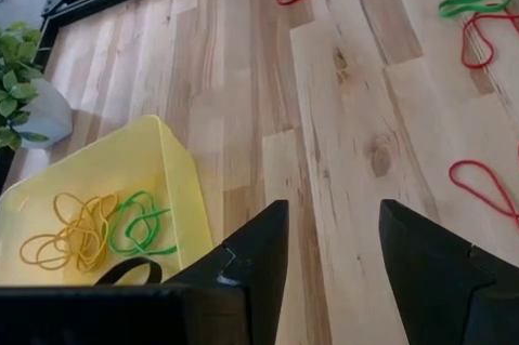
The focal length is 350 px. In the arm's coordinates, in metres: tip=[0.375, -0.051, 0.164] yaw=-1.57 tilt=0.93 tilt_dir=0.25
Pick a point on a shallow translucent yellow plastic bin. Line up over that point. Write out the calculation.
Shallow translucent yellow plastic bin: at (137, 160)
Where the gripper would land: (400, 302)
Error right in the image ≈ -0.246 m
Error up in the image ≈ 0.143 m
Image right, in the arm's axes = (cos(yaw), sin(yaw)) = (cos(-1.57), sin(-1.57)) = (0.001, -1.000)
Image up, in the arm's axes = (-sin(yaw), cos(yaw)) = (1.000, 0.001)
Move = error right · image right + error up · image up = -0.246 · (0.001, -1.000) + 0.143 · (1.000, 0.001) = (0.143, 0.246) m
New position = tip + move = (0.375, -0.051) + (0.143, 0.246) = (0.518, 0.195) m
Distance to move = √(0.143² + 0.246²) = 0.285 m
Lined up to begin with (within 0.02 m)? 0.285 ≥ 0.02, so no
